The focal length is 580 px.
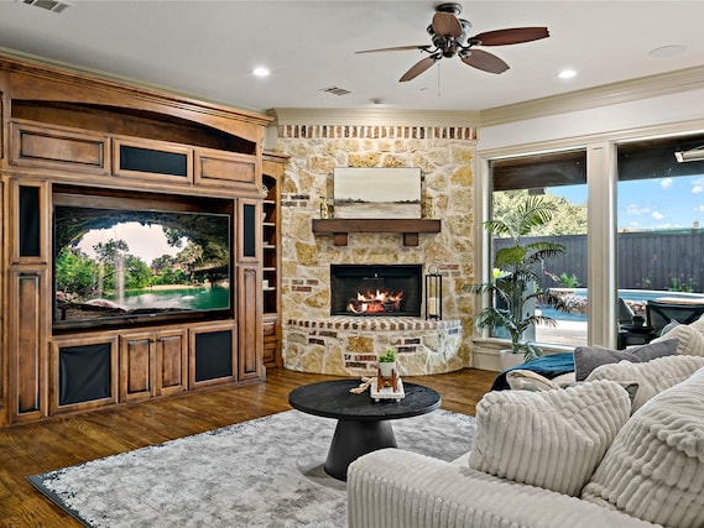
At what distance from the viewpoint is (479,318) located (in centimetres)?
623

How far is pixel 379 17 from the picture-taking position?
390 centimetres

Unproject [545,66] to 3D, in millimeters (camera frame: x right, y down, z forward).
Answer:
(1605, -1646, 4882)

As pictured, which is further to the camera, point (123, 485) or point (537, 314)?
point (537, 314)

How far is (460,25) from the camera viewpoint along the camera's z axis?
3.47 metres

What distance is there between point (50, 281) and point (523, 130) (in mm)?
4650

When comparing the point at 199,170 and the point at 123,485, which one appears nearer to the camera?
the point at 123,485

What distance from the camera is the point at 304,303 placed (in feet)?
21.0

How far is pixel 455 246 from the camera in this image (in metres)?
6.41

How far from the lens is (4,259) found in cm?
410

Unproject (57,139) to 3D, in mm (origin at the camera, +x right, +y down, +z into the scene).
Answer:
(-2211, -938, 4365)

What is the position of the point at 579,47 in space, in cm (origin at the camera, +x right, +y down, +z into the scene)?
(173, -164, 446)

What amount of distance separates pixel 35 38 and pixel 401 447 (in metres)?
3.85

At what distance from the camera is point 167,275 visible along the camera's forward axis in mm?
5173

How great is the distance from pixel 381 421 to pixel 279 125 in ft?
13.6

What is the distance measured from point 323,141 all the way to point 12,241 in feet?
10.8

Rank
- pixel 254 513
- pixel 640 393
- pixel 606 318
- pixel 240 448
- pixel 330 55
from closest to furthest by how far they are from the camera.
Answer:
pixel 640 393
pixel 254 513
pixel 240 448
pixel 330 55
pixel 606 318

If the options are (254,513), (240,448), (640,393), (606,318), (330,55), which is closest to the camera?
(640,393)

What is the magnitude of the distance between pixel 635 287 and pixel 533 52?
7.92ft

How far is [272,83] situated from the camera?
5.36m

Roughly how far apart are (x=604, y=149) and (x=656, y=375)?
4.24 metres

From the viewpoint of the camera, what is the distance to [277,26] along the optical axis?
159 inches
